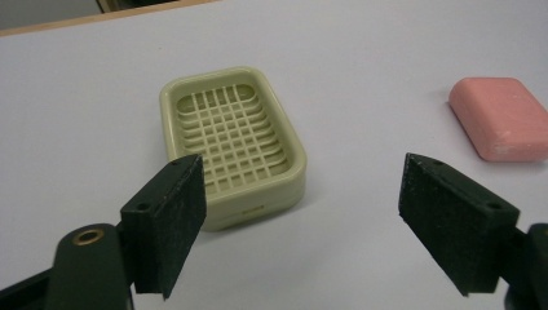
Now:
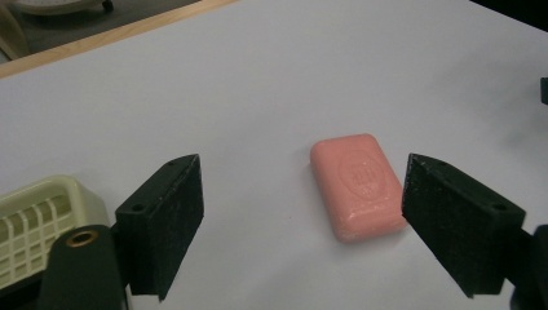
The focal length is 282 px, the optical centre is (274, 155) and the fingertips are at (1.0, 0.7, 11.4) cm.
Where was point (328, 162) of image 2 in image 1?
[477, 92]
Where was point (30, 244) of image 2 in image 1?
[213, 116]
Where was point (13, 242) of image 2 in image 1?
[199, 113]
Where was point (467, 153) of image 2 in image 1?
out of view
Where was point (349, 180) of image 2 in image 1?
[501, 106]
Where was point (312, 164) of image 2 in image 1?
[451, 101]
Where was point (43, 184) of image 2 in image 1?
[238, 70]
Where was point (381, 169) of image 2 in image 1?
[531, 103]
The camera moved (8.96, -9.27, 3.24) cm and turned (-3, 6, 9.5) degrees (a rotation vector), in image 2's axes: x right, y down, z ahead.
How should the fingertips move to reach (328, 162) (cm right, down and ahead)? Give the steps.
In image 1: (477, 92)
Lens distortion: small
With the camera's turn undone = (477, 92) rotated by (3, -6, -9.5) degrees = (425, 52)
Shift in y = 52 - 162 = -110 px
Pixels from centre = 52 - 155 = -103 px
Depth = (focal length * move down - pixels from centre * move ahead) / shift = (282 * (-9.27) - (-103) * 3.24) / (-110) = (-2614.14 - (-333.72)) / (-110) = -2280.42 / (-110) = 20.7 cm
Right of the camera = (x - centre x) * depth / focal length = (328 - 274) * 20.7 / 282 = 4.0 cm
Down from the camera = (y - centre y) * depth / focal length = (162 - 155) * 20.7 / 282 = 0.5 cm
Offset = (right, down, depth) - fingertips = (4.0, 0.5, 20.7) - (1.0, 0.7, 11.4) = (3.0, -0.2, 9.3) cm
Between the fingers? no
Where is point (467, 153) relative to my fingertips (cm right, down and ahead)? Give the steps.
In image 1: out of view, so can't triangulate
Depth by eye ~ 24.2 cm
Right of the camera ~ 16.8 cm
Down from the camera ~ -0.2 cm
Offset = (right, down, depth) - fingertips = (16.8, -0.2, 24.2) - (1.0, 0.7, 11.4) = (15.8, -0.9, 12.8) cm
Between the fingers? no
